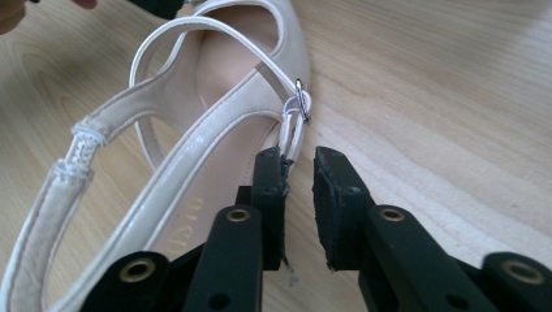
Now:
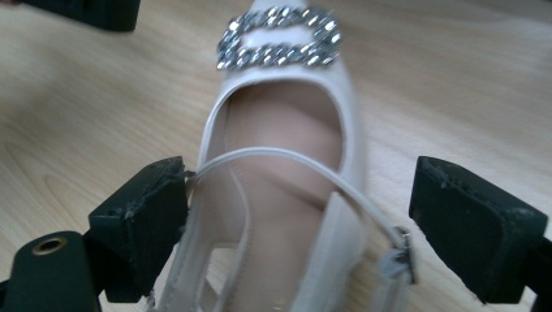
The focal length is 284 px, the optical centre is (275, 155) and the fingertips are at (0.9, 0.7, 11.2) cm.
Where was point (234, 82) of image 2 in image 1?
[199, 10]
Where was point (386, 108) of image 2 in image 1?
[339, 51]
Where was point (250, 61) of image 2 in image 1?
out of view
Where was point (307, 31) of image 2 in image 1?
out of view
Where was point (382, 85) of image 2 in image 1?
[338, 33]
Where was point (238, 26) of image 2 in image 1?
out of view
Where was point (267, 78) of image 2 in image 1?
[222, 3]
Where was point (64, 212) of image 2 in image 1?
[69, 123]
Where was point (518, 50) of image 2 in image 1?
[463, 7]
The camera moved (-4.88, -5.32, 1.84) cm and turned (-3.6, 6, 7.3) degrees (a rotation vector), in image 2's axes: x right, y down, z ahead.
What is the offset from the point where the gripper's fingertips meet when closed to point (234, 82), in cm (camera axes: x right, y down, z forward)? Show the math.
Same point in image 1: (199, 10)
Lens distortion: small
Without the rotation = (199, 10) rotated by (3.6, -6, -7.3) degrees = (142, -6)
Shift in x = 142 - 234 = -92 px
Pixels from centre = 142 - 275 = -133 px
Depth = (focal length * move right - pixels from centre * move ahead) / shift = (284 * (-4.88) - (-133) * 1.84) / (-92) = (-1385.92 - (-244.72)) / (-92) = -1141.2 / (-92) = 12.4 cm
Right of the camera = (x - centre x) * depth / focal length = (234 - 275) * 12.4 / 284 = -1.8 cm
Down from the camera = (y - centre y) * depth / focal length = (82 - 155) * 12.4 / 284 = -3.2 cm
Offset = (right, down, depth) - fingertips = (-1.8, -3.2, 12.4) - (0.9, 0.7, 11.2) = (-2.7, -3.9, 1.2) cm
Would closing now pinch that exact spot? no
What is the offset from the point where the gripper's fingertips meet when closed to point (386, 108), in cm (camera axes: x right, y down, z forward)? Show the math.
Same point in image 1: (339, 51)
Lens distortion: small
Without the rotation = (339, 51) rotated by (3.6, -6, -7.3) degrees = (295, 27)
Shift in x = 295 - 386 = -91 px
Pixels from centre = 295 - 275 = 20 px
Depth = (focal length * move right - pixels from centre * move ahead) / shift = (284 * (-4.88) - 20 * 1.84) / (-91) = (-1385.92 - 36.8) / (-91) = -1422.72 / (-91) = 15.6 cm
Right of the camera = (x - centre x) * depth / focal length = (386 - 275) * 15.6 / 284 = 6.1 cm
Down from the camera = (y - centre y) * depth / focal length = (108 - 155) * 15.6 / 284 = -2.6 cm
Offset = (right, down, depth) - fingertips = (6.1, -2.6, 15.6) - (0.9, 0.7, 11.2) = (5.2, -3.3, 4.4) cm
Would closing now pinch that exact spot? no
